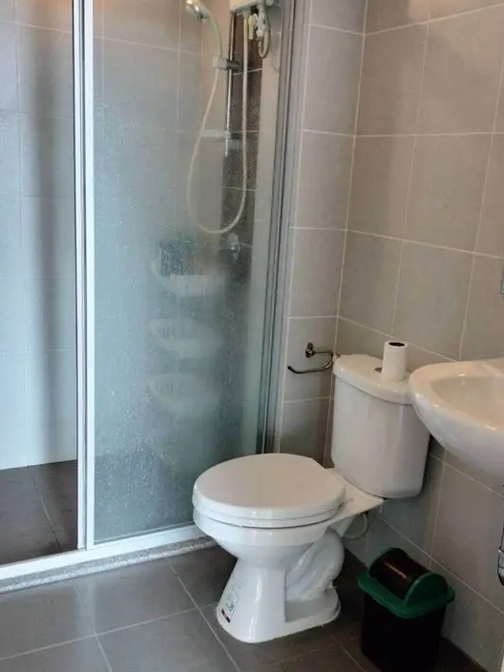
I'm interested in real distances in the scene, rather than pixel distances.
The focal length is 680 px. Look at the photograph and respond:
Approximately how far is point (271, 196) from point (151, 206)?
436mm

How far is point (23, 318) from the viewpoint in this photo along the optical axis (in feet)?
9.54

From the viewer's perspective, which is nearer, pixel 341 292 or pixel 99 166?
pixel 99 166

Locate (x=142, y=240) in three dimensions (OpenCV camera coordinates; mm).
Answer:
(-345, -303, 2195)

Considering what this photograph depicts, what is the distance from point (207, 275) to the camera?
2335 millimetres

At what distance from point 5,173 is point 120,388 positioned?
1.07 meters

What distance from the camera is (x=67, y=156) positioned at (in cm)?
283

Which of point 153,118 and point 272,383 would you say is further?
point 272,383

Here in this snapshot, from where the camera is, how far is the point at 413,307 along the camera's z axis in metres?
2.12

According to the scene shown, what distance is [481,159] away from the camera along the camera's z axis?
184 cm

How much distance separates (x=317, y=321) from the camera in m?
2.47

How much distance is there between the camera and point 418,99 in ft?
6.76

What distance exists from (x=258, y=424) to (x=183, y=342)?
45 cm

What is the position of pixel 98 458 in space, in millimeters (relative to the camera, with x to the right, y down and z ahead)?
(-511, 411, 2310)

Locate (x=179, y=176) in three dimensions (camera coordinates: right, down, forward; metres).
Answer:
(-0.23, -0.51, 2.21)

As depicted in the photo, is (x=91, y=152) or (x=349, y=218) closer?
(x=91, y=152)

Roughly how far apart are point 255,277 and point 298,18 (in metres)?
0.85

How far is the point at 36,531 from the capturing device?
100 inches

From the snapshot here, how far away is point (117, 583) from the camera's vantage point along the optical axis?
7.48 ft

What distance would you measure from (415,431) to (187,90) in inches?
49.9

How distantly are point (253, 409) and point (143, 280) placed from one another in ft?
2.17
